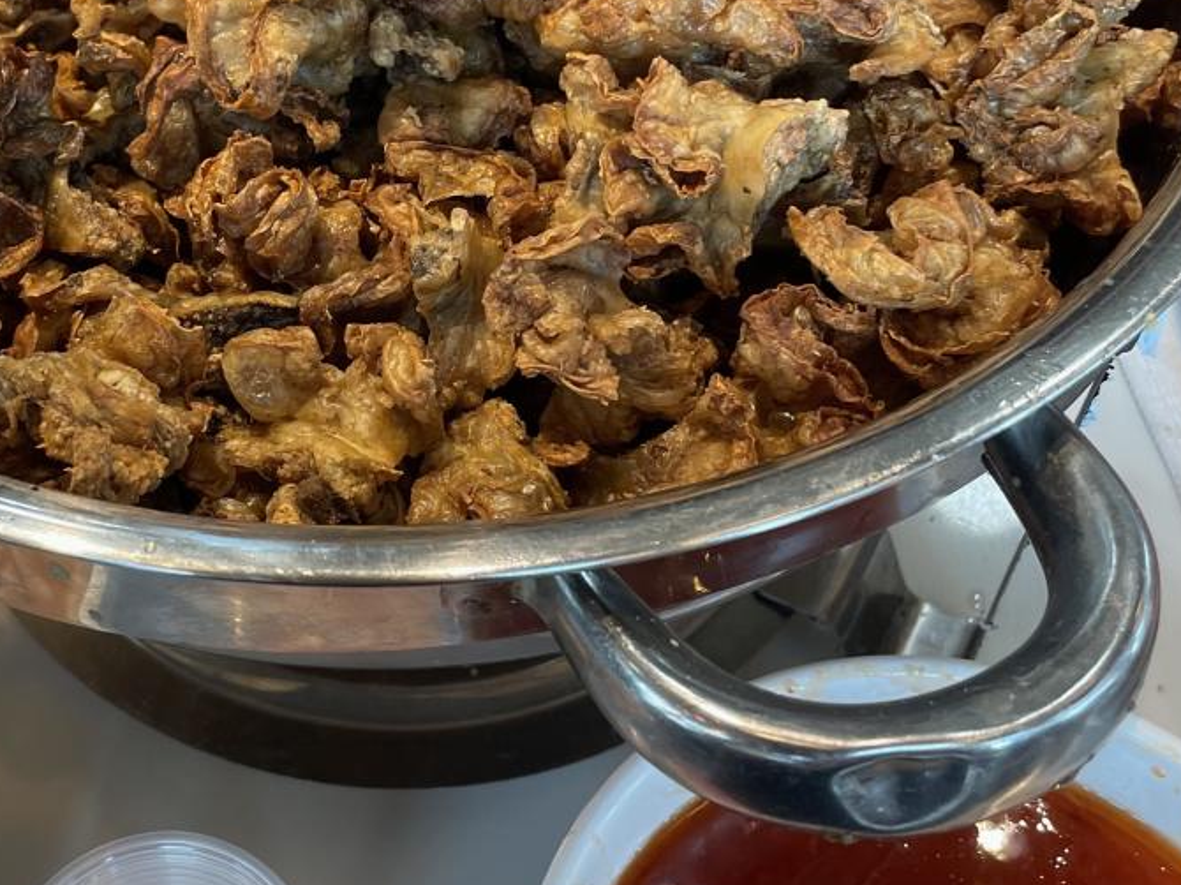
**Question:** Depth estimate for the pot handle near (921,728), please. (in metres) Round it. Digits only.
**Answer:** 0.39

